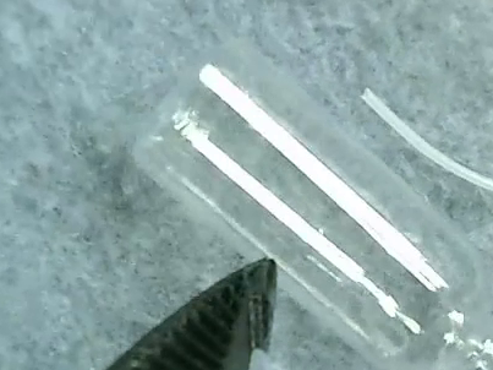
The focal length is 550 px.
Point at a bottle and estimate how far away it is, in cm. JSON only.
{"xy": [240, 143], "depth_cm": 16.3}
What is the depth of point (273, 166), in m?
0.16
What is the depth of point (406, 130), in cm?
16.8
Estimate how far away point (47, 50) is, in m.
0.16
